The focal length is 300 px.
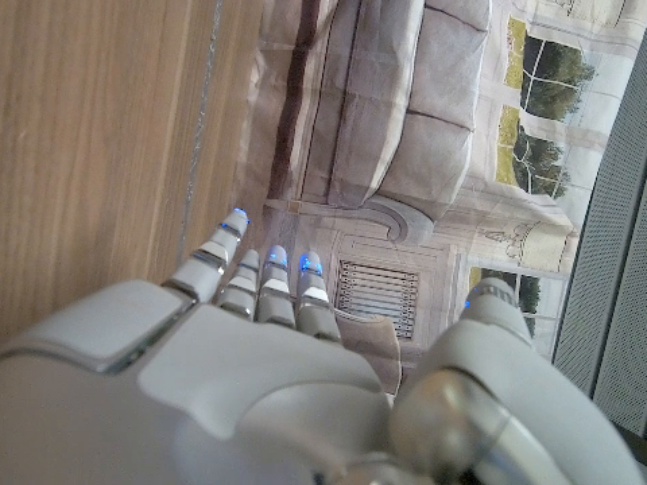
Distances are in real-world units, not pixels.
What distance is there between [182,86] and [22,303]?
217 millimetres

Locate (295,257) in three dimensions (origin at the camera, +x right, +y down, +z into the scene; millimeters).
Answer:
(-61, 32, 642)

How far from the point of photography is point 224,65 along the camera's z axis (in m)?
0.400

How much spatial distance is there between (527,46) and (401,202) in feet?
1.459

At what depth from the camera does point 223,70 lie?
0.398 meters

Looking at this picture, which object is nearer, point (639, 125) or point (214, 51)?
point (214, 51)

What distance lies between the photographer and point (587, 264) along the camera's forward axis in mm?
1303

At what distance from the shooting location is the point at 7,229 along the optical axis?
0.122 m

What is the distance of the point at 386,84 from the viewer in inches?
22.65

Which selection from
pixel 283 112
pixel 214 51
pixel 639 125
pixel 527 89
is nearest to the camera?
pixel 214 51

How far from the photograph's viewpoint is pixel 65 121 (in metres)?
0.145

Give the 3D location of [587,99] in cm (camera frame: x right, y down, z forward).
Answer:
(59.0, -29.7, 71.2)

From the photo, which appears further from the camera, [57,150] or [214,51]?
[214,51]

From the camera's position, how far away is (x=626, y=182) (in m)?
1.275

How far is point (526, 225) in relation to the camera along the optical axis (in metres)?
0.699

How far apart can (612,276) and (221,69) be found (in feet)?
5.366

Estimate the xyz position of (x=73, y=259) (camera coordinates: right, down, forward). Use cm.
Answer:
(-14.5, 0.9, 16.7)

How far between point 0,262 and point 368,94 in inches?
22.39

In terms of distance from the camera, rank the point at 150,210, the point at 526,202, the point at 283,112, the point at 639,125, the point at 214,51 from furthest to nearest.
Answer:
the point at 639,125
the point at 526,202
the point at 283,112
the point at 214,51
the point at 150,210

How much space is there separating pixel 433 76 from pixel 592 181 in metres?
0.457

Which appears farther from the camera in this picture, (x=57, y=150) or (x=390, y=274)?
(x=390, y=274)

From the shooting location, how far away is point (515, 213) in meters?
0.665

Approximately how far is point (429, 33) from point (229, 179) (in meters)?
0.458
